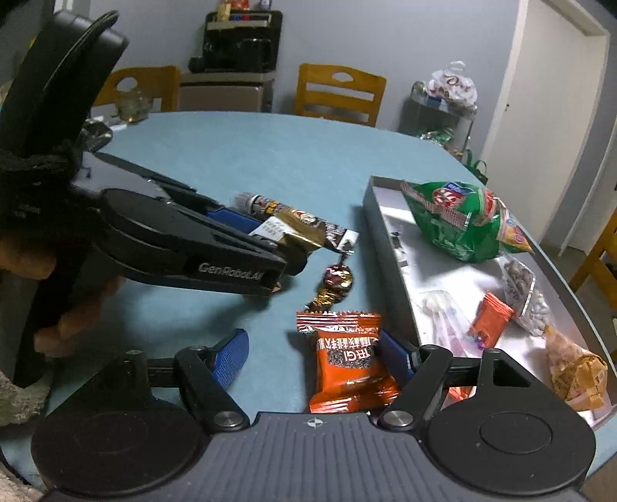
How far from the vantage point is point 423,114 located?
1.288 m

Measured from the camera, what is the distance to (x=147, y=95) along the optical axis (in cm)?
54.2

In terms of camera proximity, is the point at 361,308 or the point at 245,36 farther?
the point at 245,36

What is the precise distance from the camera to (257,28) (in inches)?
40.56

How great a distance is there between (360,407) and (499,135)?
2.037 m

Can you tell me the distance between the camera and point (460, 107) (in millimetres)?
1118

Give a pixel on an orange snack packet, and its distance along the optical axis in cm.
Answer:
[349,367], 12.8 cm

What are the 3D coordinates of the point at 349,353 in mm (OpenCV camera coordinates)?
(17, 42, 133)

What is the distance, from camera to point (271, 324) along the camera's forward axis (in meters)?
0.186

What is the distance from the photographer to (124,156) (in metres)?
0.394

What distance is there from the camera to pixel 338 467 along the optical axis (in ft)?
0.141

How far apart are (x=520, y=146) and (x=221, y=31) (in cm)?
200.2

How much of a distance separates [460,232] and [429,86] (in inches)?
52.16

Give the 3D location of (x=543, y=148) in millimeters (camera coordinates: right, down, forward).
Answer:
(1698, -876, 1496)

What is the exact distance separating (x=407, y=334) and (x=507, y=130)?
2.011 m

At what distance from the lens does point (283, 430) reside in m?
0.054

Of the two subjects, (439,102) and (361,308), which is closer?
(361,308)

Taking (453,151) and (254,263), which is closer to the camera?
(254,263)
